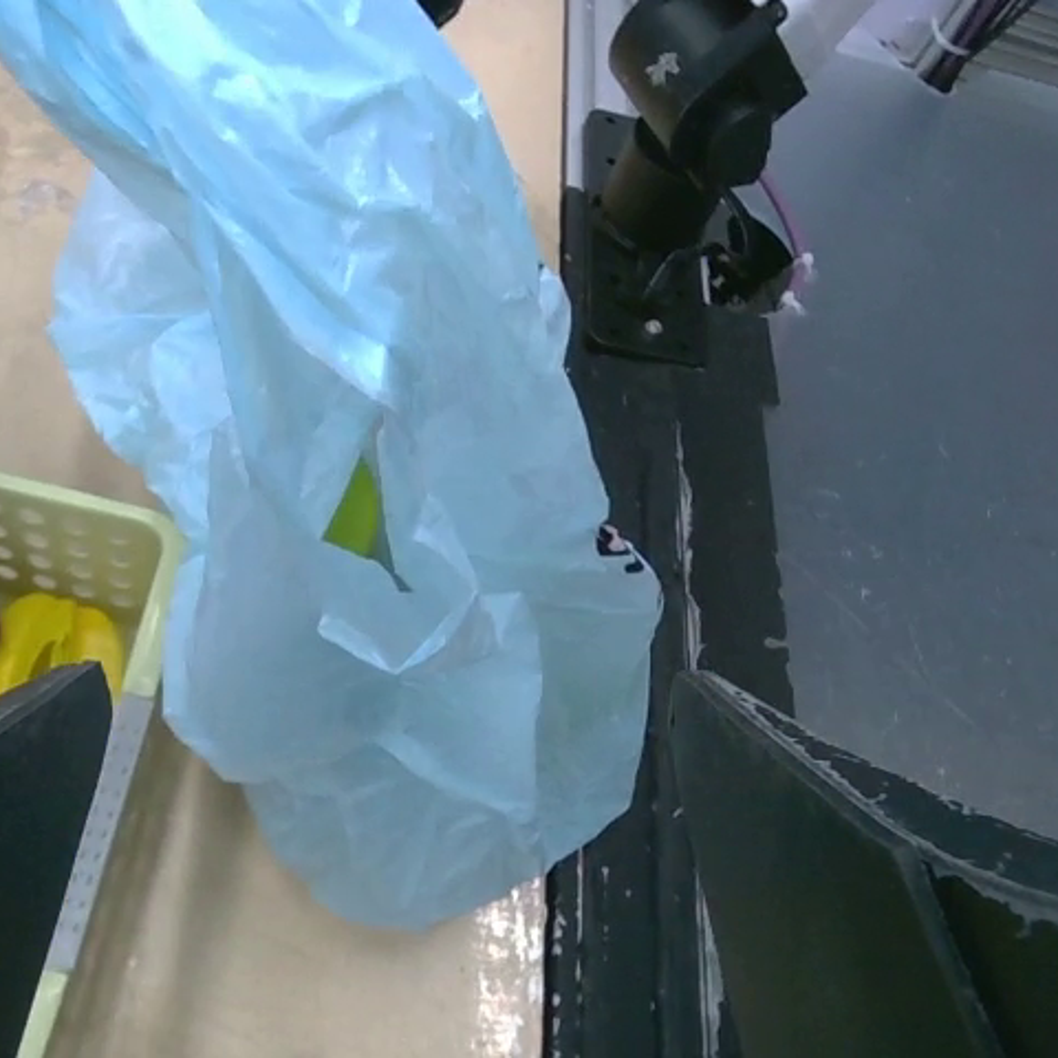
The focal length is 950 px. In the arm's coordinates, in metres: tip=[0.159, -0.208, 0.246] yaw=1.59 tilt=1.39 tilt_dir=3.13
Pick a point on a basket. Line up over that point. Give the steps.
Basket: at (73, 545)
Going straight down, the gripper lands at: (294, 931)
Error right in the picture ≈ -0.090 m
Error up in the picture ≈ 0.116 m
Picture right, in the arm's axes = (cos(yaw), sin(yaw)) = (cos(1.59), sin(1.59)) = (-0.019, 1.000)
Picture up, in the arm's axes = (-sin(yaw), cos(yaw)) = (-1.000, -0.019)
Move = error right × picture right + error up × picture up = -0.090 × (-0.019, 1.000) + 0.116 × (-1.000, -0.019) = (-0.114, -0.092) m
New position = tip + move = (0.159, -0.208) + (-0.114, -0.092) = (0.045, -0.300) m
Length of the move = √((-0.114)² + (-0.092)²) = 0.146 m
Lined up to begin with (within 0.02 m)? 0.146 ≥ 0.02, so no
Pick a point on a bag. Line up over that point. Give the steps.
Bag: at (314, 320)
Going straight down, the gripper lands at: (294, 931)
Error right in the picture ≈ -0.015 m, ignoring height (the point only appears right of the landing spot because of the viewpoint)
Error up in the picture ≈ 0.086 m
Picture right, in the arm's axes = (cos(yaw), sin(yaw)) = (cos(1.59), sin(1.59)) = (-0.019, 1.000)
Picture up, in the arm's axes = (-sin(yaw), cos(yaw)) = (-1.000, -0.019)
Move = error right × picture right + error up × picture up = -0.015 × (-0.019, 1.000) + 0.086 × (-1.000, -0.019) = (-0.086, -0.017) m
New position = tip + move = (0.159, -0.208) + (-0.086, -0.017) = (0.073, -0.225) m
Length of the move = √((-0.086)² + (-0.017)²) = 0.088 m
Lined up to begin with (within 0.02 m)? 0.088 ≥ 0.02, so no
